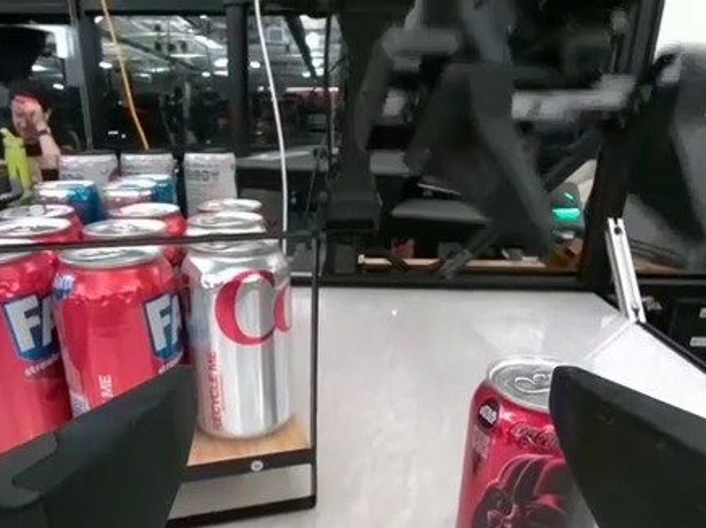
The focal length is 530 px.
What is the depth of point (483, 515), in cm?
24.4
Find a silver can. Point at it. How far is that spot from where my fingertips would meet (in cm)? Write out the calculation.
Where the fingertips would meet: pixel (371, 388), depth ≈ 11.0 cm
Silver can: pixel (209, 176), depth ≈ 56.7 cm
Ahead = object depth − fingertip depth = 56.7 − 11.0 = 45.7 cm
Right of the fingertips ≈ -13.4 cm
Down from the fingertips ≈ -14.9 cm
Straight-line distance = √(ahead² + right² + down²) = √(45.7² + (-13.4)² + (-14.9)²) = 49.9 cm
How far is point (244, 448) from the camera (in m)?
0.316
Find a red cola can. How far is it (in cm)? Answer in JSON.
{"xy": [524, 525], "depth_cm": 23.5}
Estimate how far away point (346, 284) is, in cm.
75.9
